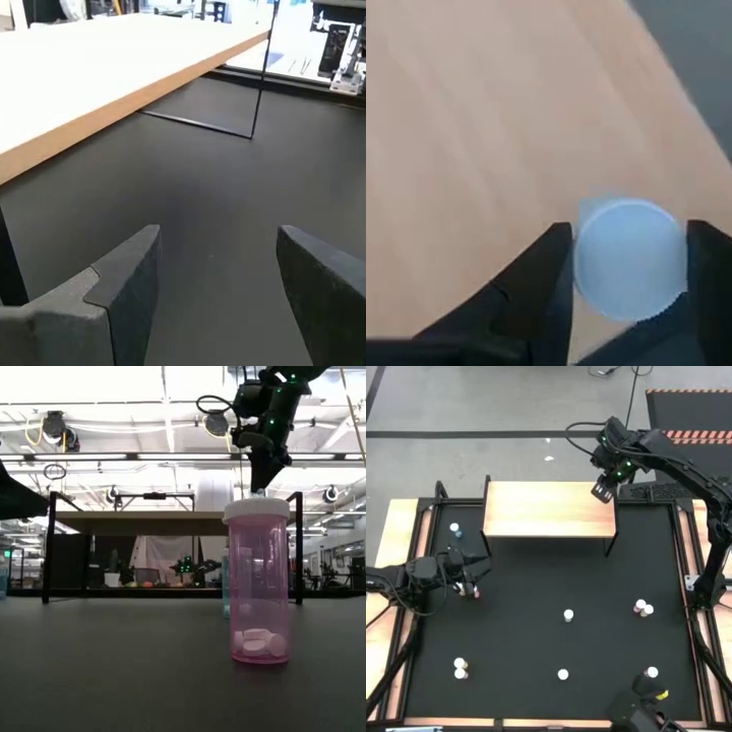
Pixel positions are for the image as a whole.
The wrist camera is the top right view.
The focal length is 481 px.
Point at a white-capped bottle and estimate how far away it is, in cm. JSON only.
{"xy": [630, 257], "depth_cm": 10.1}
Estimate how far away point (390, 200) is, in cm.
17.2
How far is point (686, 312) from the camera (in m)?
0.18
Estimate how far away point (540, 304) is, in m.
0.07
